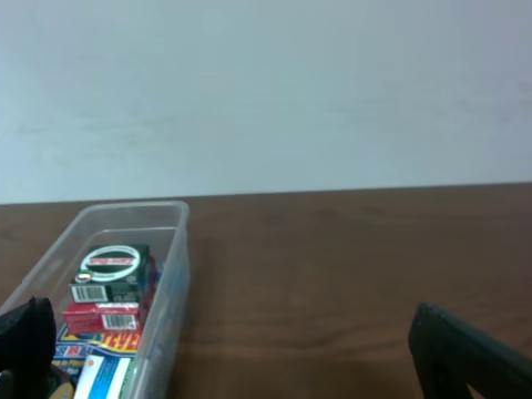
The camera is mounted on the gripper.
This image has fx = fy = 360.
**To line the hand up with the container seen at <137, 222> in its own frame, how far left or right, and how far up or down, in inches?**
Left 4 in / down 5 in

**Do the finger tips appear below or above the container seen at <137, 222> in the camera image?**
Below

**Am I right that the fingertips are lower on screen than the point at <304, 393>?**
No

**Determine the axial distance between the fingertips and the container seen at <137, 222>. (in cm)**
31 cm

